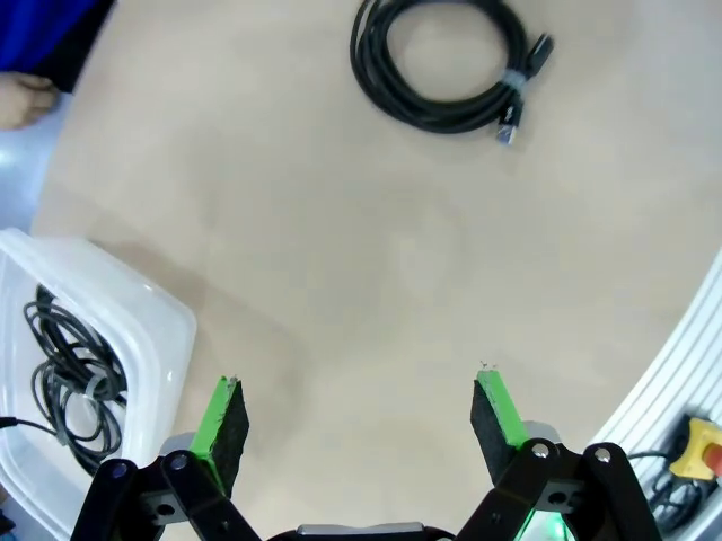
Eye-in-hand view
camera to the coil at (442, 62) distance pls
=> From where the picture was taken, the coil at (442, 62) is about 265 mm away.
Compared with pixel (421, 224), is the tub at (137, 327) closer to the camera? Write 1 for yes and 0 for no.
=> 1
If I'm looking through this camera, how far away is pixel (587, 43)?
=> In camera coordinates, pixel (587, 43) has a depth of 242 mm.
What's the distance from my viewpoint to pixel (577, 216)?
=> In this image, the depth of pixel (577, 216) is roughly 273 mm.
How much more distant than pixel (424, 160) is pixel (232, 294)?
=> The depth offset of pixel (232, 294) relative to pixel (424, 160) is 45 mm.
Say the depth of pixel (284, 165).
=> Pixel (284, 165) appears at a camera distance of 299 mm.
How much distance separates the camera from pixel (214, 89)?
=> Relative to the camera, pixel (214, 89) sits at a depth of 295 mm.
